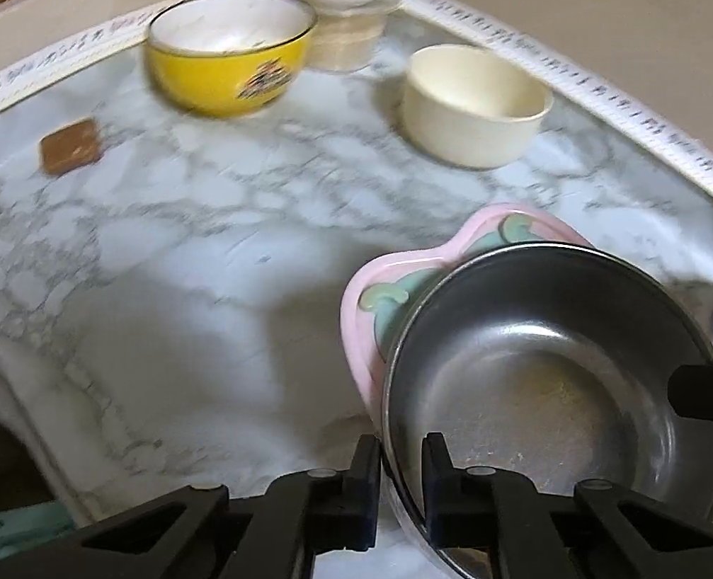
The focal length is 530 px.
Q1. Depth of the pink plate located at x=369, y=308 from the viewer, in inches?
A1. 6.4

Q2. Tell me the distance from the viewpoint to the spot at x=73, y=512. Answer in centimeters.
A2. 22.3

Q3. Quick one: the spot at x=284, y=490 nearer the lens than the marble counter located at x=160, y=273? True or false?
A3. true

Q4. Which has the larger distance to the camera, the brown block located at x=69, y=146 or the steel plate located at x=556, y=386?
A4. brown block

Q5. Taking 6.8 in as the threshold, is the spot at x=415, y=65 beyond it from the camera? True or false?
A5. true

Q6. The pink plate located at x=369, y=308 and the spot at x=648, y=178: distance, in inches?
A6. 12.7

